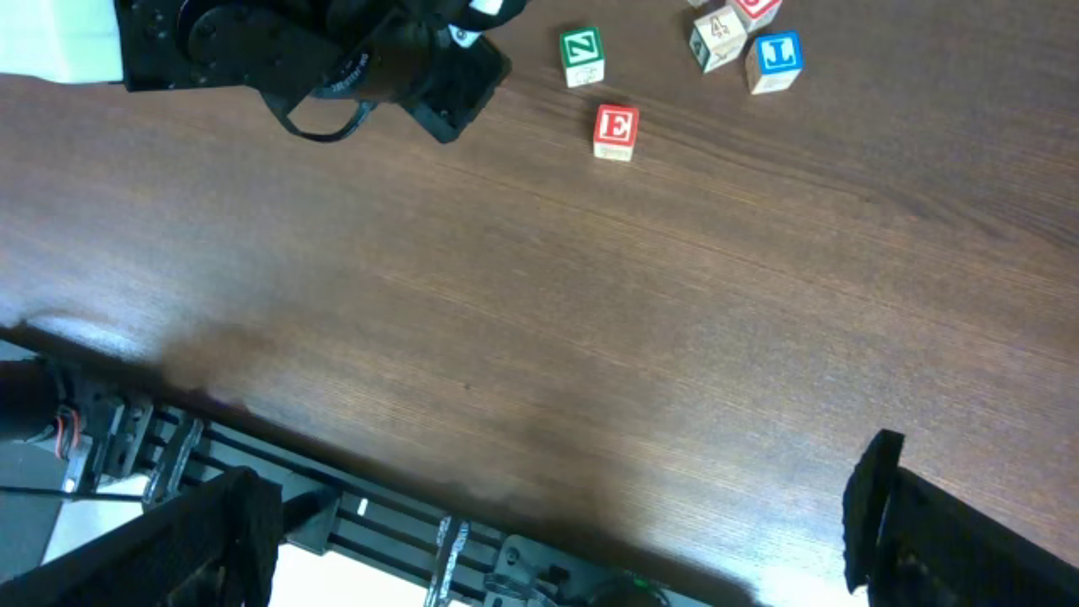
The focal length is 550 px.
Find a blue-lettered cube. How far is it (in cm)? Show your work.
Position in the image: (773, 61)
Opposite edges: (770, 36), (779, 89)
Apparent size = √((779 − 770)² + (89 − 36)²) = 54 px
True size ≈ 3.9 cm
Distance from the camera = focal length × true size / apparent size = 550 × 3.9 / 54 = 39.7 cm
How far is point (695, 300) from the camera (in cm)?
42.2
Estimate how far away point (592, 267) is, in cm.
43.4
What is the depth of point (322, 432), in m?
0.442
